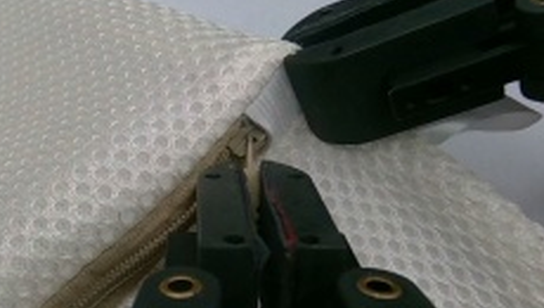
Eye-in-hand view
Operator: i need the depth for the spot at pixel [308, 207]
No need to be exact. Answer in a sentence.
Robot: The camera is 88mm from the spot at pixel [308, 207].
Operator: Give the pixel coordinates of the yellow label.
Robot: I don't see a yellow label.
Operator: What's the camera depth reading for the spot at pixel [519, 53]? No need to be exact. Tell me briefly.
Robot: Roughly 108mm from the viewpoint.
